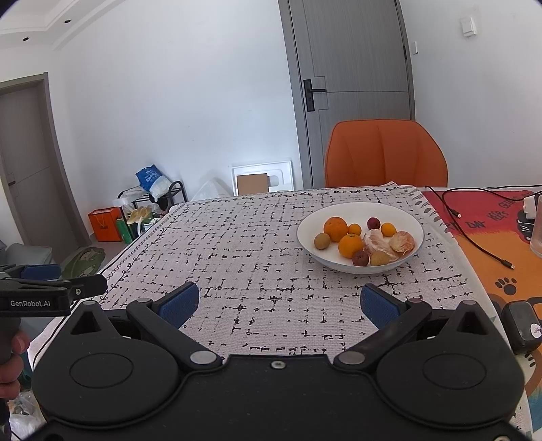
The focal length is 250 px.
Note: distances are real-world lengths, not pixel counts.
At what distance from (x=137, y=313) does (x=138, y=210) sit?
7.713 ft

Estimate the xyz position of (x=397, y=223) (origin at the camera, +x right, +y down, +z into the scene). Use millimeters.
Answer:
(210, -1, 414)

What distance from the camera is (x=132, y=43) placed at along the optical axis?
1.488 metres

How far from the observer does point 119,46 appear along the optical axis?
1.493m

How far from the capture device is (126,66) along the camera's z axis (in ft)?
5.220

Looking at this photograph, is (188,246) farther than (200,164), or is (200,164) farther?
(200,164)

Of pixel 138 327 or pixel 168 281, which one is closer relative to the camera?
pixel 138 327

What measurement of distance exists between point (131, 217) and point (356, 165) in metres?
2.030

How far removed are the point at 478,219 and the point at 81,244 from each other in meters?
3.263

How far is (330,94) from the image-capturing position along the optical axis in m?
1.590

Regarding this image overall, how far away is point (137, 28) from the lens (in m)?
1.418

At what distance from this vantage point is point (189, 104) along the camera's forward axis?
1742 millimetres

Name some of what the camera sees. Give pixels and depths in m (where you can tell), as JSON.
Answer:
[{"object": "black cable", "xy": [472, 242]}, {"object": "red-orange mat", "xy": [491, 217], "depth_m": 0.421}, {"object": "orange chair", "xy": [384, 156], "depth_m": 0.871}]

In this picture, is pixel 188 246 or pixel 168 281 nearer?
pixel 168 281

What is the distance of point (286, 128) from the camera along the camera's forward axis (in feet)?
5.751

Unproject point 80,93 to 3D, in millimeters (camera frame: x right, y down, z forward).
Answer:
(-1991, -1310, 1694)

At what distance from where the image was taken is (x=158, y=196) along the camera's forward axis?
189.3cm

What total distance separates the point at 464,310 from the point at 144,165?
2399 millimetres
